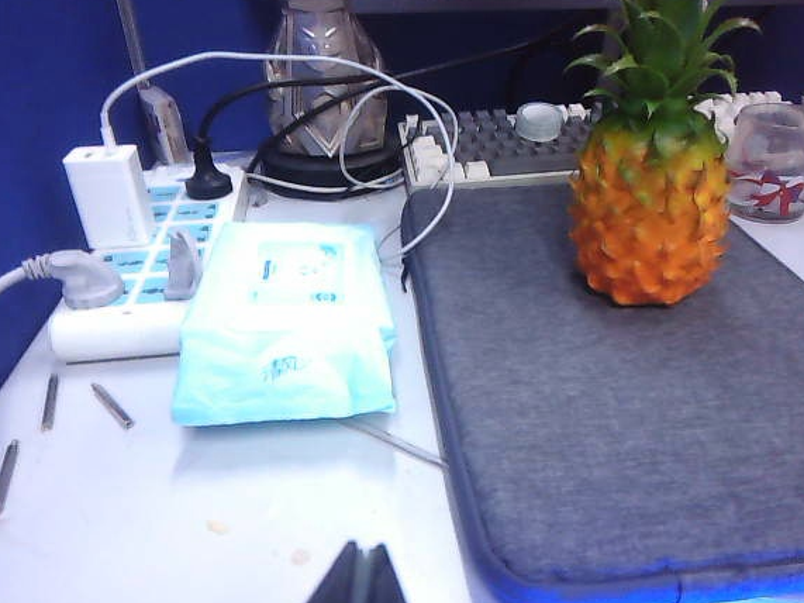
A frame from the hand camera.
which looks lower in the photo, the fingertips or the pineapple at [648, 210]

the fingertips

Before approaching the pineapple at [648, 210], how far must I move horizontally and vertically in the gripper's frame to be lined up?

13.9cm to the right, then 6.2cm down

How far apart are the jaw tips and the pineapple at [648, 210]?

33.4cm

